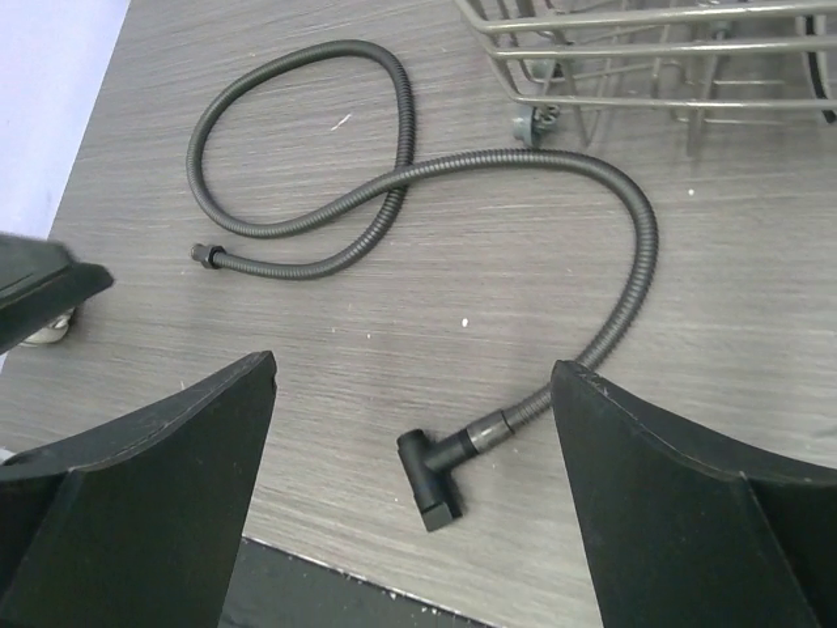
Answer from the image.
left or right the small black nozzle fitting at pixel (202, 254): left
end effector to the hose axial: 262 mm
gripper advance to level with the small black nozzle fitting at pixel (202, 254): 269 mm
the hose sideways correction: 19 mm left
